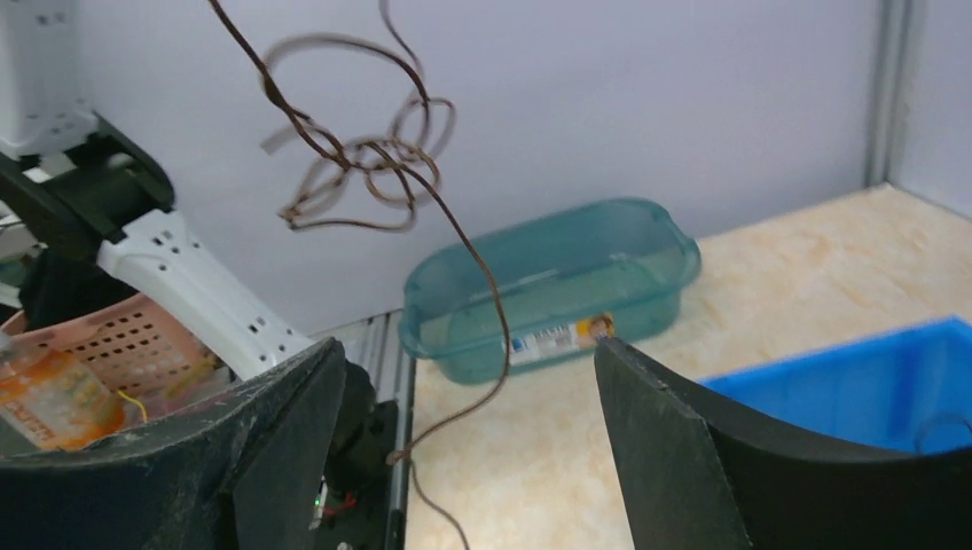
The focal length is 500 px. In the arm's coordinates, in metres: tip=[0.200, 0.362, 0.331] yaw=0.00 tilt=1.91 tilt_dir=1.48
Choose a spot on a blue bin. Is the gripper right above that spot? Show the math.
Blue bin: pixel (876, 392)
Spot straight below the gripper: below the image
Error right in the image ~ 0.249 m
Error up in the image ~ 0.159 m
Image right, in the arm's axes = (cos(yaw), sin(yaw)) = (cos(0.00), sin(0.00)) = (1.000, 0.000)
Image up, in the arm's axes = (-sin(yaw), cos(yaw)) = (0.000, 1.000)
Move = error right * image right + error up * image up = 0.249 * (1.000, 0.000) + 0.159 * (0.000, 1.000) = (0.249, 0.159) m
Goal = tip + move = (0.200, 0.362) + (0.249, 0.159) = (0.449, 0.521) m
Length of the move = sqrt(0.249**2 + 0.159**2) = 0.295 m
Lined up (within 0.02 m)? 0.295 >= 0.02, so no
